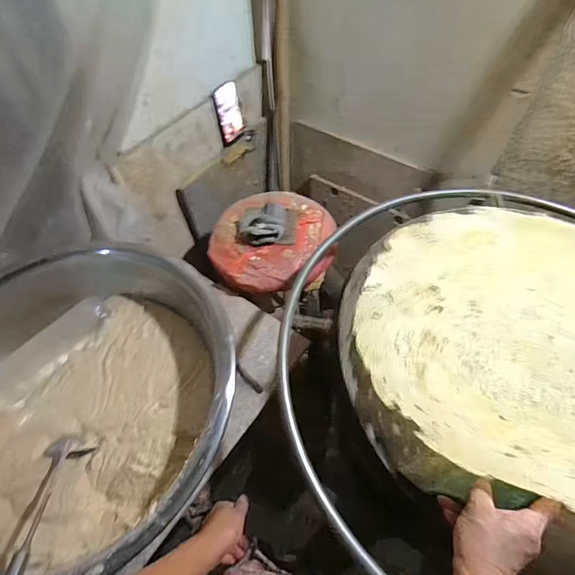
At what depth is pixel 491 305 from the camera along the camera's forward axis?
640 mm

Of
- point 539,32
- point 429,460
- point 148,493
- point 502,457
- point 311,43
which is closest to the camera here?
point 502,457

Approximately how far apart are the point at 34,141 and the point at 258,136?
0.655m

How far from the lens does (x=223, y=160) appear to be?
43.27 inches

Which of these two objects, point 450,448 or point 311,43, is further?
point 311,43

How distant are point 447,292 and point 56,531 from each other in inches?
30.20

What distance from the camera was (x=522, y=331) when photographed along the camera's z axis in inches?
23.98

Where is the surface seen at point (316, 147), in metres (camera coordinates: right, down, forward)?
(0.096, -0.465, 1.231)

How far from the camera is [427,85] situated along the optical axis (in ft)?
3.113

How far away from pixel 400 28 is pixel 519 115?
361 mm

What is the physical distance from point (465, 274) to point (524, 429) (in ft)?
0.928

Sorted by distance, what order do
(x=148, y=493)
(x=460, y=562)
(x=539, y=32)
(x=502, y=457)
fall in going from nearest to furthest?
(x=460, y=562)
(x=502, y=457)
(x=148, y=493)
(x=539, y=32)

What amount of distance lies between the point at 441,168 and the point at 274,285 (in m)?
0.601

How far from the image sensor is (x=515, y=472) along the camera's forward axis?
41.0 cm

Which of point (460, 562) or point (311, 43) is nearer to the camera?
point (460, 562)

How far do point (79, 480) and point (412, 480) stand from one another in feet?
1.845

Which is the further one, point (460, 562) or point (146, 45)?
point (146, 45)

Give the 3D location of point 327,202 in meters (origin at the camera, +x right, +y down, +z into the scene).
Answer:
(0.145, -0.306, 1.327)

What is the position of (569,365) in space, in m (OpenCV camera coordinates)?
(0.439, 0.121, 0.576)

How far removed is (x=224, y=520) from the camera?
518mm

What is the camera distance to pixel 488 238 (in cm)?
71.1

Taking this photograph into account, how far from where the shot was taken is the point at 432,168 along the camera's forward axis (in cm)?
106.9

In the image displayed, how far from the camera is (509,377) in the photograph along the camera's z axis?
1.848 feet
